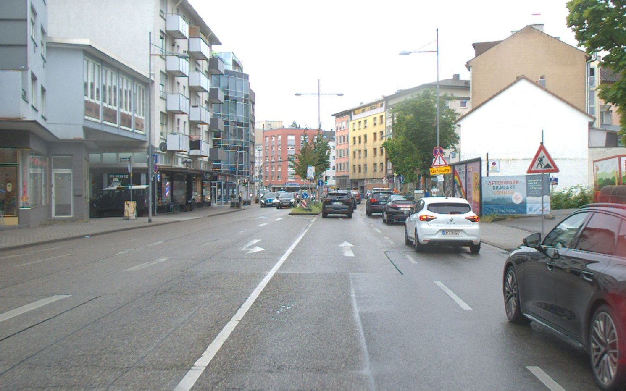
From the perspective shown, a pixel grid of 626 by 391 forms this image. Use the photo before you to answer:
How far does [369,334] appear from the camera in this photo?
7.43 m

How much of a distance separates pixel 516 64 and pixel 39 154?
45.1 metres

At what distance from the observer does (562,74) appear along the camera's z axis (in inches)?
2398

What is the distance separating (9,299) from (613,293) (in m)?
8.52

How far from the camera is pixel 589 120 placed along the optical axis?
52.5m

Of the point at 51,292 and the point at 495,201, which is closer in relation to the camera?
the point at 51,292

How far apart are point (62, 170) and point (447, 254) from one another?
25085 millimetres

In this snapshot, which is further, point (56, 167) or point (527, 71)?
point (527, 71)

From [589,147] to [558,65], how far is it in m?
11.5

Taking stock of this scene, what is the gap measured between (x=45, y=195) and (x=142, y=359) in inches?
1262

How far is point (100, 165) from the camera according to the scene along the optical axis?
48333 millimetres

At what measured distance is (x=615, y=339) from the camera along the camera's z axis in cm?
516

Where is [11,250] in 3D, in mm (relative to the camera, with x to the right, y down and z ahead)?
(-9369, 1642, 21733)

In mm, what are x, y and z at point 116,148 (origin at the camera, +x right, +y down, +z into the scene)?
(-13714, -3132, 48226)

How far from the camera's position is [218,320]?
26.8ft

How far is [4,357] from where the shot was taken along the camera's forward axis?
6435mm

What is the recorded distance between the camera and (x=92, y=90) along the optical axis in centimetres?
3744

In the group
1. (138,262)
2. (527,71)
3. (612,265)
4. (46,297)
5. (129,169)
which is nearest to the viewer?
(612,265)

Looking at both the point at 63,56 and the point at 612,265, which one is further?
the point at 63,56

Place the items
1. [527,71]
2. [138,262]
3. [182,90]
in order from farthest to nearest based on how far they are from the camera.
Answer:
[527,71]
[182,90]
[138,262]

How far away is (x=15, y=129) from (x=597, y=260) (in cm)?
2582

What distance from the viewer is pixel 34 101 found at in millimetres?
31248

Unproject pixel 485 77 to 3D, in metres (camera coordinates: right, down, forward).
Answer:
(16.31, -10.69, 63.30)
